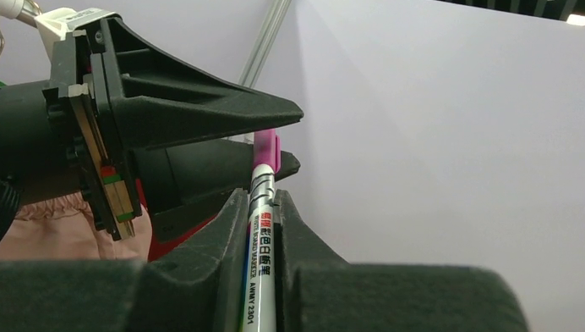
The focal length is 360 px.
What depth does the camera see point (336, 134) at (millimeters)? Answer: 823
Depth reading at point (444, 115) (millimeters)? Answer: 729
What's the as-the-crow-flies distance from point (442, 201) to point (396, 240) (millimeters)? Answer: 117
When you look at this photo, can you tell me which of the two, point (396, 240) or point (292, 49), is positioned farther away from the camera that took it? Answer: point (292, 49)
From the camera, how far is point (442, 201) (millimeters)? Answer: 711
From point (444, 115), how far is point (427, 184) (millimeters)? Answer: 141
What is the direct line distance between point (237, 182) and point (336, 134) (millimeters)? Answer: 657
